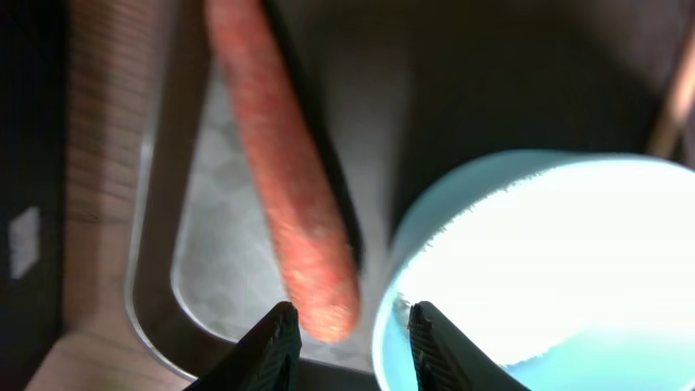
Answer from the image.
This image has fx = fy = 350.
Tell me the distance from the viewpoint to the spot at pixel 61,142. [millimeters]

127 mm

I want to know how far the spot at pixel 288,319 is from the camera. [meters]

0.09 m

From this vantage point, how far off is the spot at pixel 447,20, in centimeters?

12 cm

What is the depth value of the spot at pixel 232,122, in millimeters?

127 mm

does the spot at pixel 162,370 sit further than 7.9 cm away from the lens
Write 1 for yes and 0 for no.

1

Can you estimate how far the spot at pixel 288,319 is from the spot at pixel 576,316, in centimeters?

14 cm

